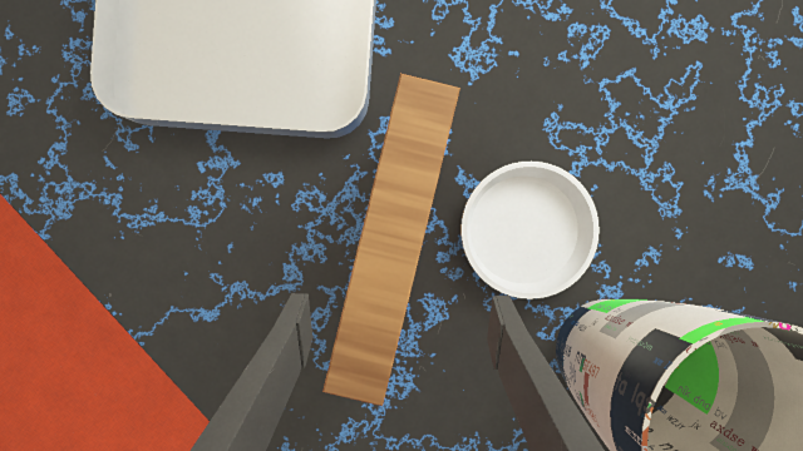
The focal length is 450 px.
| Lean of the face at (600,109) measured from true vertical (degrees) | 90 |
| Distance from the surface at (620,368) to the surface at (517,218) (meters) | 0.13 |
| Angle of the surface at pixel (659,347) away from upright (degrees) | 1 |
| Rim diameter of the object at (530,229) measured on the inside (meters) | 0.09 |
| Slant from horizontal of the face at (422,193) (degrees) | 0 |
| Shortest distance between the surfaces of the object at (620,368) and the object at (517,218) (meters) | 0.02 |
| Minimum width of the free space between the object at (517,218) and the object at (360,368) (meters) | 0.03 |
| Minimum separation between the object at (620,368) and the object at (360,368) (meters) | 0.10 |
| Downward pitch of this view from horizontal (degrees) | 90 |
